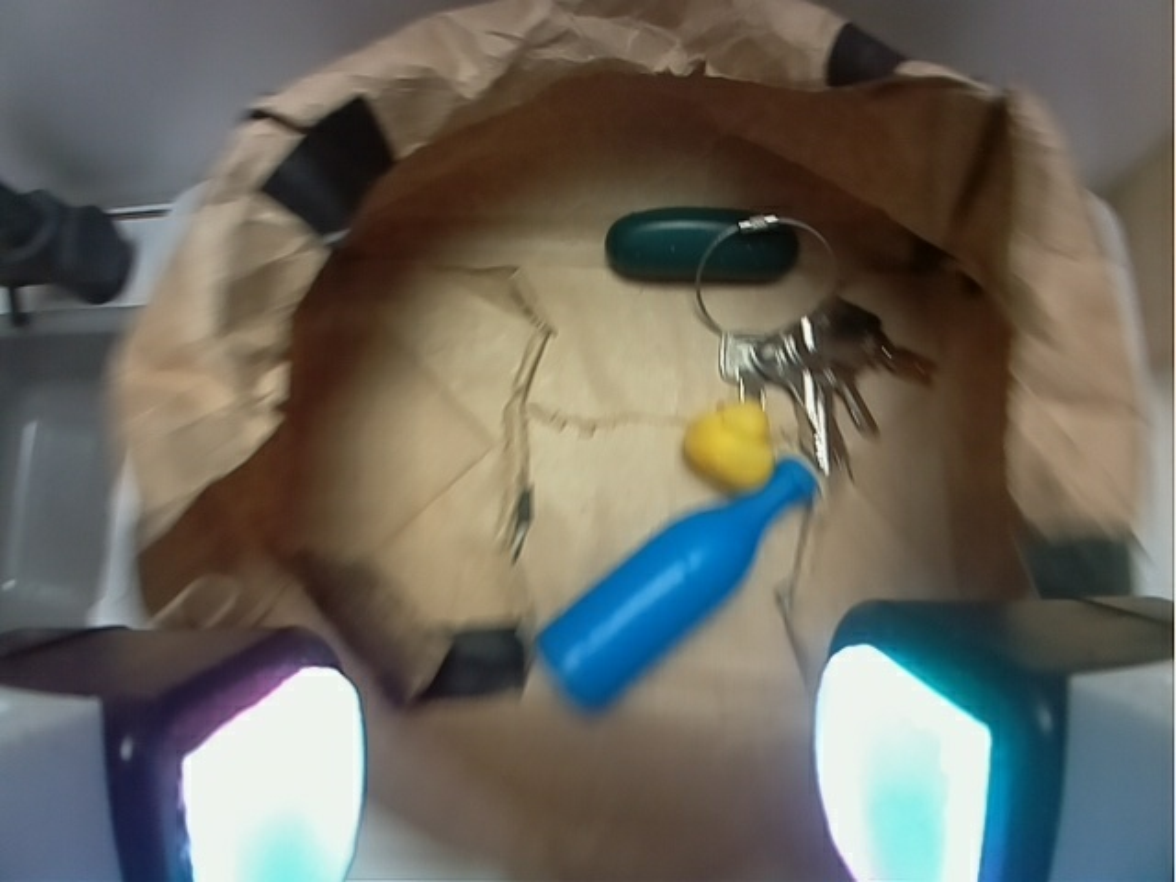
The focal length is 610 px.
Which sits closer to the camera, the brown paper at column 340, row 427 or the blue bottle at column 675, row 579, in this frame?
the blue bottle

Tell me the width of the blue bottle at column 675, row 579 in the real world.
3.1 cm

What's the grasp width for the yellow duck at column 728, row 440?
2.9 cm

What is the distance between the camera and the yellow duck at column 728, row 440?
21.0 cm

